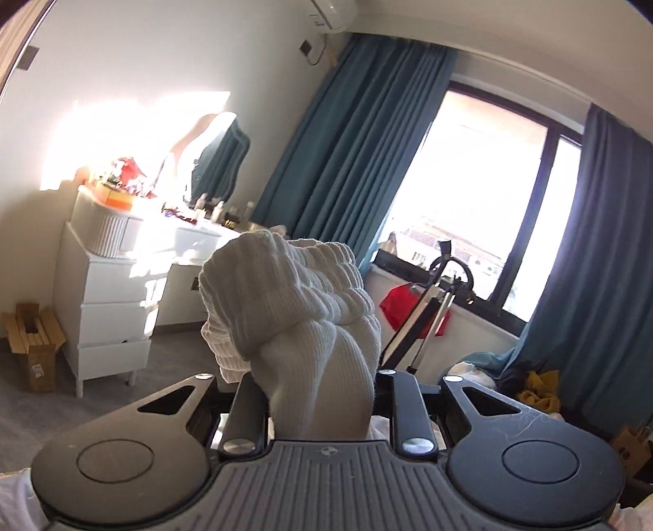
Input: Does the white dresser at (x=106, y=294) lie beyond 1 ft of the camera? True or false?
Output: True
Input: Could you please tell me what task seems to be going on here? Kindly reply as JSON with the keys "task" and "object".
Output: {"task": "holding or handling a piece of fabric with a gripper", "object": "white ribbed knit fabric"}
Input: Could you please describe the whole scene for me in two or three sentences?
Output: A dark gripper in the foreground is up against a bundle of white ribbed knit fabric in a bright room. Behind it, a white dressing table with drawers and a mirror stands against the left wall, with a cardboard box on the grey floor beside it. On the right, long blue curtains frame a large dark-framed window, with a black and silver stand-like object and something red in front of it.
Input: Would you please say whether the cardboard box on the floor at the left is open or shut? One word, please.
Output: Open
